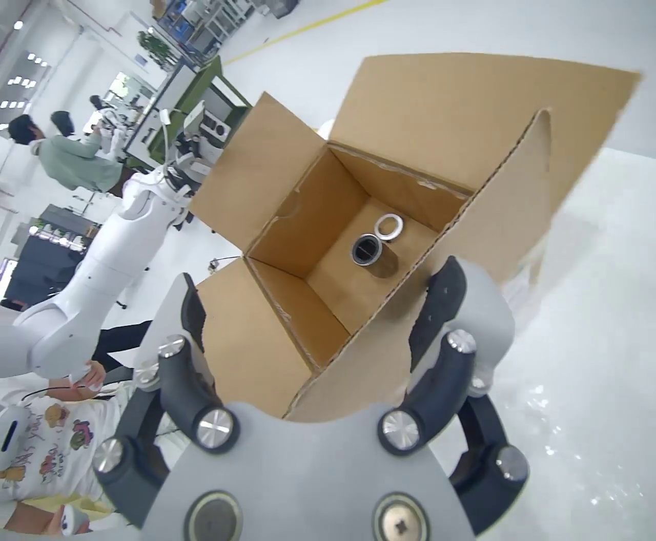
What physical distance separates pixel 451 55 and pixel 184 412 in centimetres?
35.3

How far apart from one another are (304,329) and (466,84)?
32.2 cm

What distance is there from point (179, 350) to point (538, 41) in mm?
1821

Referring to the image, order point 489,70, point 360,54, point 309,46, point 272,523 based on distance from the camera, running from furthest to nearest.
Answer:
point 309,46 > point 360,54 > point 489,70 > point 272,523

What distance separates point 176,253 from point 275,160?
2.540 meters

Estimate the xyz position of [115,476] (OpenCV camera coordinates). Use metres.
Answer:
(-0.050, 0.053, 0.054)

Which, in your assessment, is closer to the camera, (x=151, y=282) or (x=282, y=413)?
(x=282, y=413)

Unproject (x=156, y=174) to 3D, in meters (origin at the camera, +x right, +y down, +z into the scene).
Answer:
(-0.281, -0.148, 0.410)

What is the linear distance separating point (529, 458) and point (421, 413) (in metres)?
0.322

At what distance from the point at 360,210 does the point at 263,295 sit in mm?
270

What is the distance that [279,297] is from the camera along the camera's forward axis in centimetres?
35.8

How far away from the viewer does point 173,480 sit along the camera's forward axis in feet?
0.158

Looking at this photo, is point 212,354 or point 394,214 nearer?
point 212,354

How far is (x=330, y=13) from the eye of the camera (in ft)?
8.215

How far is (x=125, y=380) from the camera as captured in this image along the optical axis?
87.8 cm

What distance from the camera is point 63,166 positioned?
68.91 inches

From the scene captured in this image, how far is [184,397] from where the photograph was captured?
6.4 centimetres

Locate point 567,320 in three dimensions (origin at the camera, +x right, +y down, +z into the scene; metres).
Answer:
(0.286, 0.068, 0.254)

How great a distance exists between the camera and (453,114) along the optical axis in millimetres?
227

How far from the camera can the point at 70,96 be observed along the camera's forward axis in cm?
406.2

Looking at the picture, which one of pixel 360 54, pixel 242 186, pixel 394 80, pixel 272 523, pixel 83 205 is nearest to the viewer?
pixel 272 523

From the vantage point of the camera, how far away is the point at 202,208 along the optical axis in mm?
397

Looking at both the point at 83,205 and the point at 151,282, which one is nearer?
the point at 151,282
